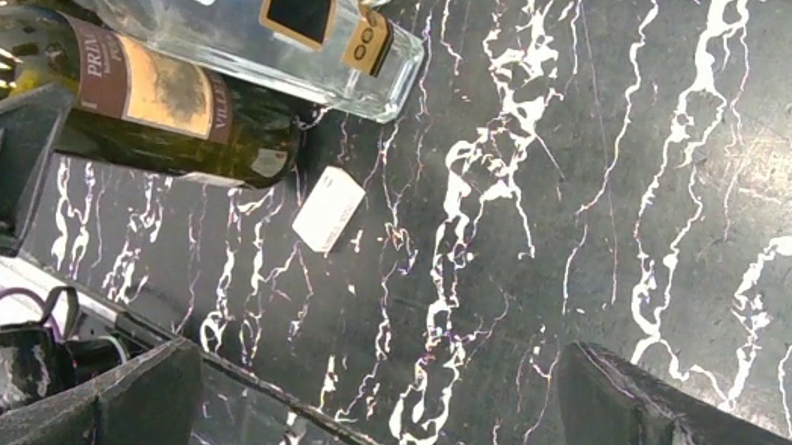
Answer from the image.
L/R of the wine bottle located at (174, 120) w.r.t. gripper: Left
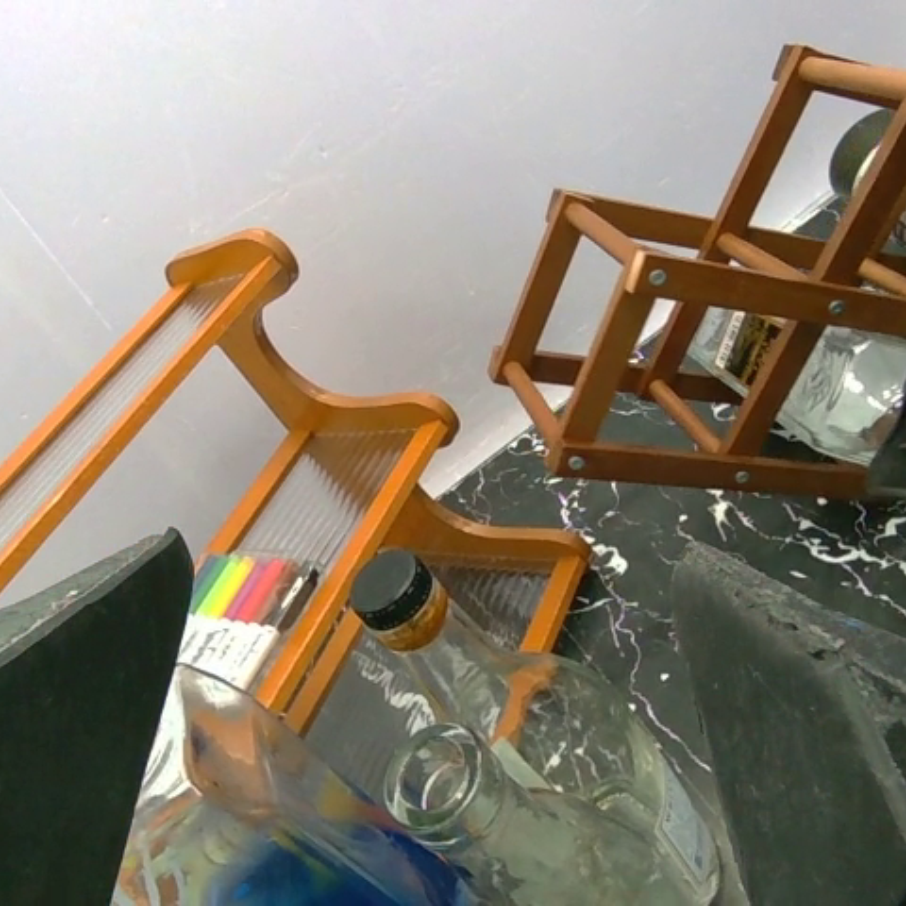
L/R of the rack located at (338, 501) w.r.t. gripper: Left
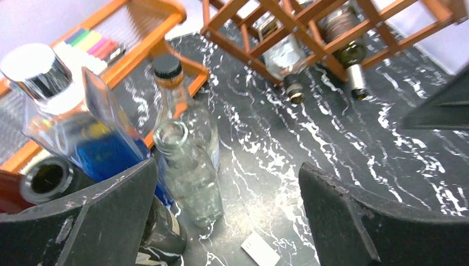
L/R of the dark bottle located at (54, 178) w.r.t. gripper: Left
